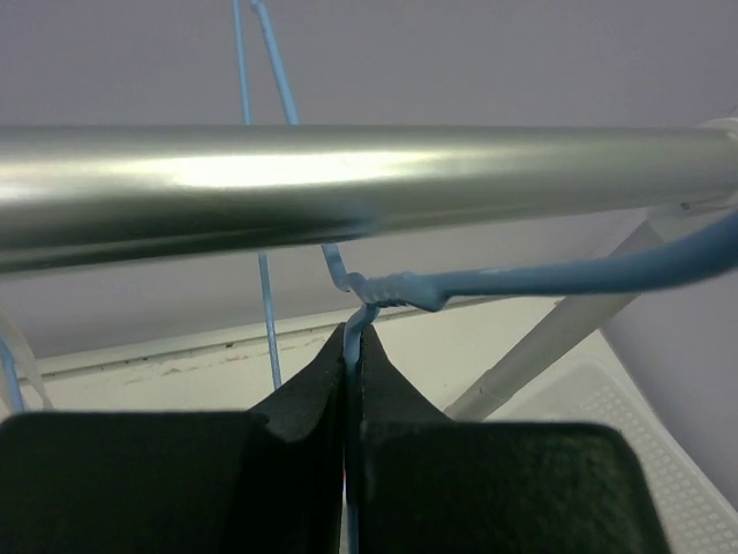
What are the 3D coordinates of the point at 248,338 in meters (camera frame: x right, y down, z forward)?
(-0.172, 0.078, 0.602)

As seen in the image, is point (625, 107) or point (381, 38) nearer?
point (381, 38)

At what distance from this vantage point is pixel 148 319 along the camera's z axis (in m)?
0.55

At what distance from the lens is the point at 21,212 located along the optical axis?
0.178ft

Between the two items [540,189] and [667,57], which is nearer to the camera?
[540,189]

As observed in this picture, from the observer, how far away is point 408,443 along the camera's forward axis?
3.2 centimetres

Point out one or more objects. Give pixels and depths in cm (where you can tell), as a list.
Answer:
- metal rail (347, 185): 7.1 cm
- light-blue hanger (399, 289)

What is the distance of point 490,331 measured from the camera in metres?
0.71

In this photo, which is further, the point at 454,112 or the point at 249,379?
the point at 249,379

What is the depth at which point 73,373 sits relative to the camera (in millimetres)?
523

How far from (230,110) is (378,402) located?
1.090ft

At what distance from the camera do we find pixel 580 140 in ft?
0.32

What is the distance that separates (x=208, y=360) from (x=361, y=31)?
1.386 ft

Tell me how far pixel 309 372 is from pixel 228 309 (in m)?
0.52

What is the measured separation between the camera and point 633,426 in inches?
22.75

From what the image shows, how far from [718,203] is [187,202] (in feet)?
0.50

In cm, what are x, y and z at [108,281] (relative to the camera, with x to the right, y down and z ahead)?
(-28.4, 0.0, 47.3)

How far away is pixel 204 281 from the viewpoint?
52.5 cm
